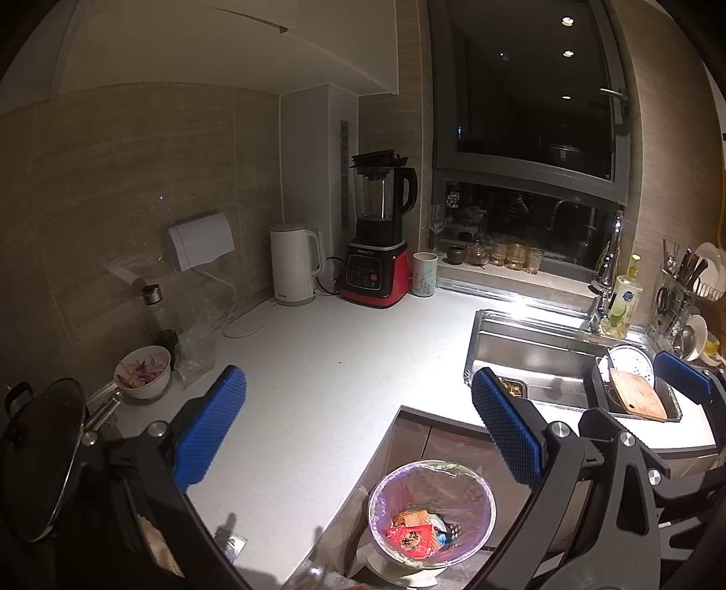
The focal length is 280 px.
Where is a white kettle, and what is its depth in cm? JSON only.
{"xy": [295, 266], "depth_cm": 86.5}
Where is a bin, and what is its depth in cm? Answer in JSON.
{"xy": [431, 515], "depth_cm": 56.8}
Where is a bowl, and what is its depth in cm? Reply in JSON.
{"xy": [143, 372], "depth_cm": 50.5}
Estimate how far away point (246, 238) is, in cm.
84.0
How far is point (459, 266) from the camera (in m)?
0.978
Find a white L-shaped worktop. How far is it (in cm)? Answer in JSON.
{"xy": [318, 400], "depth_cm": 53.7}
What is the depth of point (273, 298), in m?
0.967
